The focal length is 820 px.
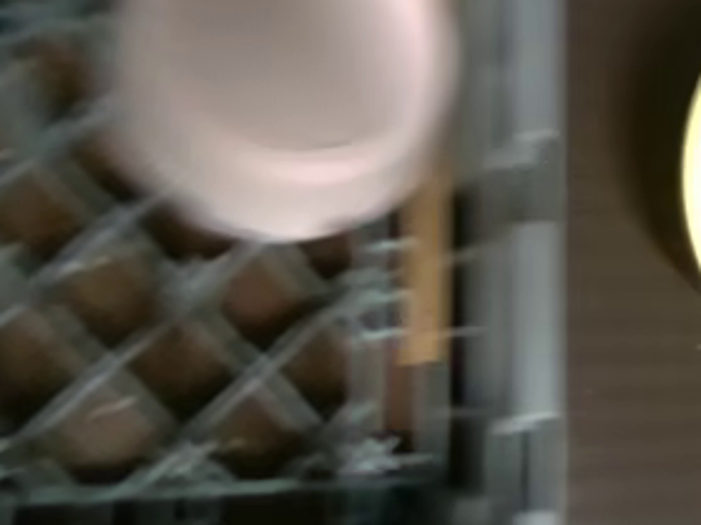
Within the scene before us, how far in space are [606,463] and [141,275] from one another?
216 mm

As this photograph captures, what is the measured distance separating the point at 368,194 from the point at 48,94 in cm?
13.5

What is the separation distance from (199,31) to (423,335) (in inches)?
5.77

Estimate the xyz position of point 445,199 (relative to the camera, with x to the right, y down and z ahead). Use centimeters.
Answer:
(4.1, -2.7, 34.7)

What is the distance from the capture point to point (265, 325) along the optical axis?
338 millimetres

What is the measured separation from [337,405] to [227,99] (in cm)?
13.5

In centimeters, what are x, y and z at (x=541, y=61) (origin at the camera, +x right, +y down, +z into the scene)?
(6.6, -7.0, 27.8)

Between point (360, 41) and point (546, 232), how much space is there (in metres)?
0.087

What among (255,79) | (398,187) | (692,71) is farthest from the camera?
(692,71)

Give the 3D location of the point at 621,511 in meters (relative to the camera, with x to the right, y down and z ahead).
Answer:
(0.125, 0.116, 0.360)

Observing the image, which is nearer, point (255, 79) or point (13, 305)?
point (255, 79)

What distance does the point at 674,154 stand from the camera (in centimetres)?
39.4

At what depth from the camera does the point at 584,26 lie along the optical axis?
15.54 inches

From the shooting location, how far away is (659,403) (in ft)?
1.219

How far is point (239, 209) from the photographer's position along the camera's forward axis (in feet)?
0.916

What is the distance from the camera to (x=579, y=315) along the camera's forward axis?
36.9 cm

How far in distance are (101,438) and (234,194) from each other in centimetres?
11.3

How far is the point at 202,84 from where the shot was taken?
0.257 meters

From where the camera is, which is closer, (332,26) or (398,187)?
(332,26)

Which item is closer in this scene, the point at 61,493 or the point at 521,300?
the point at 521,300

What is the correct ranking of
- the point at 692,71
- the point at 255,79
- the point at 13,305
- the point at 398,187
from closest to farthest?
the point at 255,79, the point at 398,187, the point at 13,305, the point at 692,71

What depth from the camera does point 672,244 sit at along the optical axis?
38.6 centimetres

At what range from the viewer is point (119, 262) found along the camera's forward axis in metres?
0.334
